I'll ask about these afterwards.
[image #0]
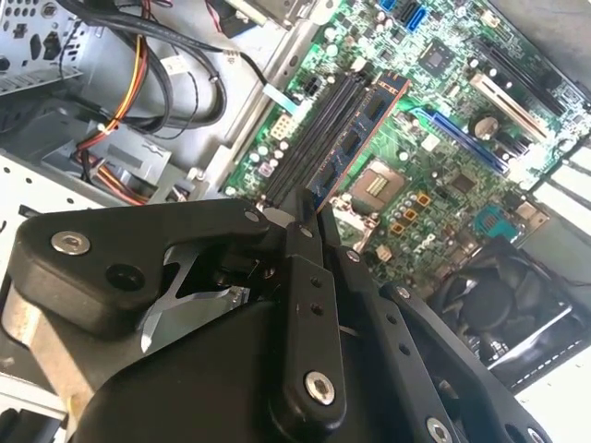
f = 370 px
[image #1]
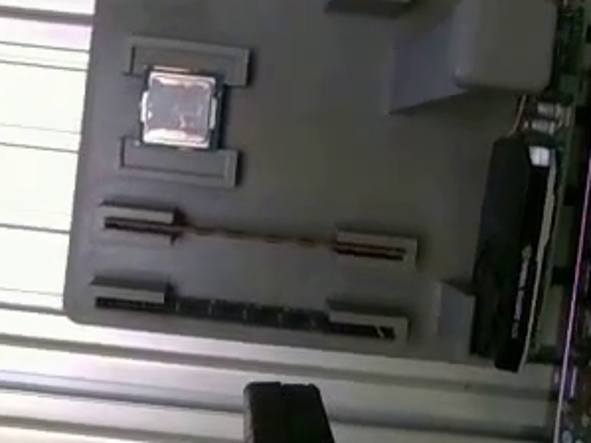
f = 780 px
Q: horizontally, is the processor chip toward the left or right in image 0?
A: right
